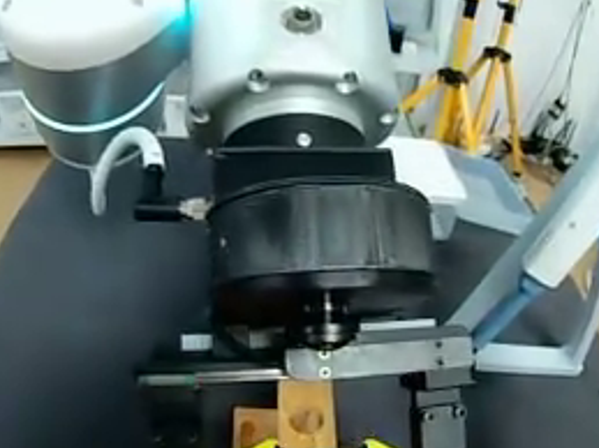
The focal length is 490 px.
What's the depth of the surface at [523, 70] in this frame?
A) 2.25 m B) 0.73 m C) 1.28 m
A
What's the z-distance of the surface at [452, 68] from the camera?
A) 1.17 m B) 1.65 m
B
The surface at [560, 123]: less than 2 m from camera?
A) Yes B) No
B
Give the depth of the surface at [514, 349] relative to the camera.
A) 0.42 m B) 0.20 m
A
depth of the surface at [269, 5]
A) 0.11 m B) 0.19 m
B
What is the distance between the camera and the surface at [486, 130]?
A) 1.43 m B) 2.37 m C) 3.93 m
B
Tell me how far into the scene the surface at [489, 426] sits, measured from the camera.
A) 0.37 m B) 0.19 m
A
